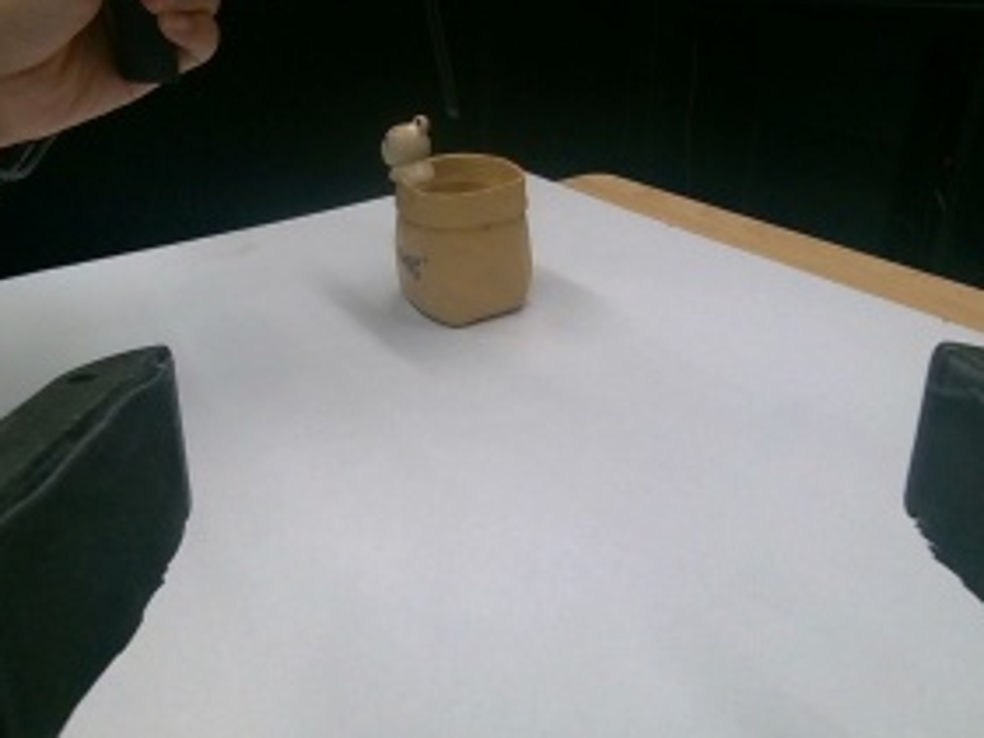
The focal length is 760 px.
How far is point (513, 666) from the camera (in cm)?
22.4
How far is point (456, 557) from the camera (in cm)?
26.5
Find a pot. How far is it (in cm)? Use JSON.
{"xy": [463, 236], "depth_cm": 40.0}
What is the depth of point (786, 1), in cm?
127.5
